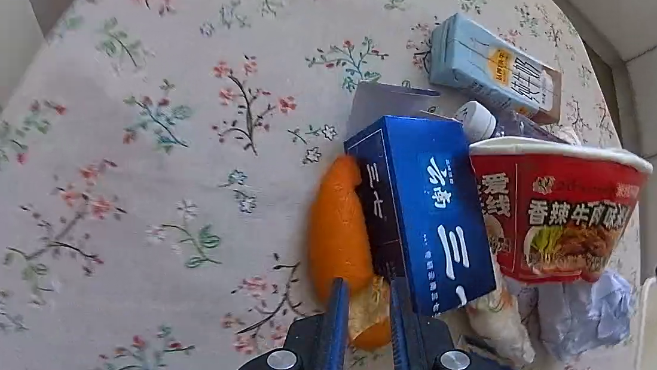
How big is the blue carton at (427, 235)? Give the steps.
Physical size: about 10.3 cm
Endpoints: (399, 117), (446, 310)
Size in the image = sqrt((446 - 399)^2 + (310 - 117)^2) = 199 px
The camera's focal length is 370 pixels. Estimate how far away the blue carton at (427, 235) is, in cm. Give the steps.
Distance = focal length * physical size / size in the image = 370 * 10.3 / 199 = 19.2 cm
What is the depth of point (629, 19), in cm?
81.2
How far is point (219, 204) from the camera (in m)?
0.178
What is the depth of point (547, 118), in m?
0.278
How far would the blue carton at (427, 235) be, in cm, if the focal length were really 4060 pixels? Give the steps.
Distance = focal length * physical size / size in the image = 4060 * 10.3 / 199 = 210.1 cm
